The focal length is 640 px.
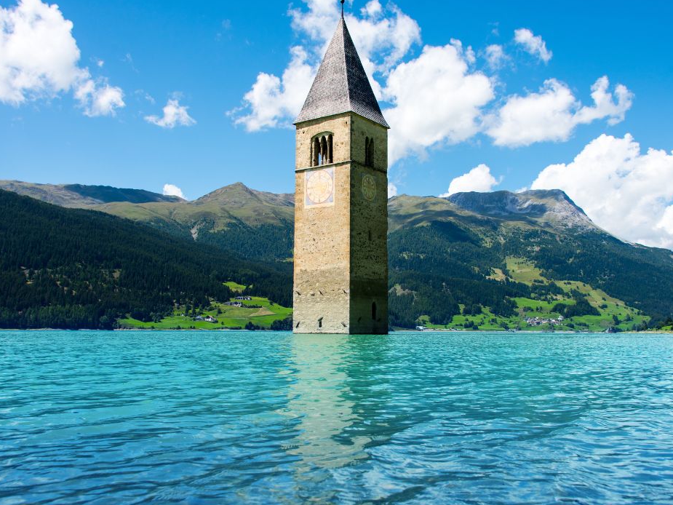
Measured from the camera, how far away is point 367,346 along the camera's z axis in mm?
40190

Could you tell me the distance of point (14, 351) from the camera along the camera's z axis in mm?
37406

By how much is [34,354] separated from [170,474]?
29.8 meters

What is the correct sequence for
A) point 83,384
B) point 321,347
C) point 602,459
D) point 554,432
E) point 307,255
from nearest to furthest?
1. point 602,459
2. point 554,432
3. point 83,384
4. point 321,347
5. point 307,255

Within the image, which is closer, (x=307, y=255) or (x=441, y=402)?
(x=441, y=402)

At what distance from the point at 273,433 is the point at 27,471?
11.7 ft

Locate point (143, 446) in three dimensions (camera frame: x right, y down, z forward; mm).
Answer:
(-2664, 2679, 8824)

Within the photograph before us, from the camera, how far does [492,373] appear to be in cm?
2211

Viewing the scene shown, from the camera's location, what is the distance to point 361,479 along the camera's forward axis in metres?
7.18

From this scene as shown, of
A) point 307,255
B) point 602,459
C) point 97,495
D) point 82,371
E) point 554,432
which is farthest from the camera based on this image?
point 307,255

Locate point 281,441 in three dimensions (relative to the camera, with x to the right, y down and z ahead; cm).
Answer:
(-79, 273, 923)

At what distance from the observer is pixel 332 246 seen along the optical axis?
56.8 m

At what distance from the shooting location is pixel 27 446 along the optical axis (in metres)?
8.88

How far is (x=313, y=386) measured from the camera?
16.8 meters

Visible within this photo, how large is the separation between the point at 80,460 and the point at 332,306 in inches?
1909

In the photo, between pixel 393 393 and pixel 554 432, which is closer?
pixel 554 432

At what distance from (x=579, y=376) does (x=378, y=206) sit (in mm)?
40049

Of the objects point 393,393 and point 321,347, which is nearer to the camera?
point 393,393

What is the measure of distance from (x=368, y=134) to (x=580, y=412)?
163 ft

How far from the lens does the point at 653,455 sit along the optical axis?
28.4 feet

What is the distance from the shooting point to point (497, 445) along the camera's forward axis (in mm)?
9106

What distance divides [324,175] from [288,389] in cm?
4371

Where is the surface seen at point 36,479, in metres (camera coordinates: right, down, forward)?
(-3.33, 2.53, 7.10)
